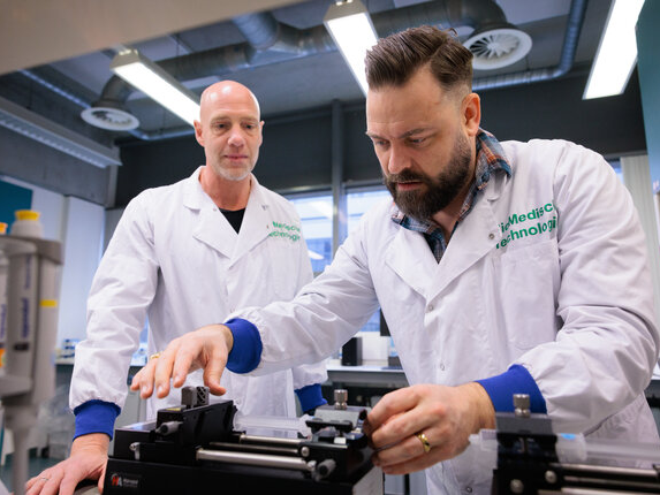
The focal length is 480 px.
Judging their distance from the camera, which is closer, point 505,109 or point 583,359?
point 583,359

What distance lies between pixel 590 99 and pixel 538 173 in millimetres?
3832

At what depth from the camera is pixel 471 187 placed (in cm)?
111

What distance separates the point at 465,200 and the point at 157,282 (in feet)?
3.17

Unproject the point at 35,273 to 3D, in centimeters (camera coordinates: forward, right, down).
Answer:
(48, -30, 3)

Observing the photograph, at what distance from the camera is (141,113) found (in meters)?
5.22

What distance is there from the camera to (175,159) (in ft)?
18.0

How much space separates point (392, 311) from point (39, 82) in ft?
15.7

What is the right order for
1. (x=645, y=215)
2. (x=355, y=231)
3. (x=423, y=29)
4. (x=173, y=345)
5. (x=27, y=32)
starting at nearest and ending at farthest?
(x=173, y=345) → (x=423, y=29) → (x=355, y=231) → (x=27, y=32) → (x=645, y=215)

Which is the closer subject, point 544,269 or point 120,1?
point 544,269

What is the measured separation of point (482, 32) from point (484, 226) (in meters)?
2.23

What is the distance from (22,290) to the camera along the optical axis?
475mm

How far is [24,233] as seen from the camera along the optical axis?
1.57 feet

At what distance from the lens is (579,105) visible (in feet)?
14.0

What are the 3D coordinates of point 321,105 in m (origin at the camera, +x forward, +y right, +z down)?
(5.03, -0.09, -1.50)

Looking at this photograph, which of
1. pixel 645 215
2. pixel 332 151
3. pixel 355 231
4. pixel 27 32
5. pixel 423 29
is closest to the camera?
pixel 423 29

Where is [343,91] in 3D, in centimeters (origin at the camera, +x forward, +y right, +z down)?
(479, 14, -157)

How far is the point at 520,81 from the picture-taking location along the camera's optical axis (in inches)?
166

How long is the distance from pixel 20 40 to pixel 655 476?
2061mm

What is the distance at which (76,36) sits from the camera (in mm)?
1649

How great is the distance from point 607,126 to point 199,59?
3.51 metres

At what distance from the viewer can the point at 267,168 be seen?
16.8 feet

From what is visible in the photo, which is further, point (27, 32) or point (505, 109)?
point (505, 109)
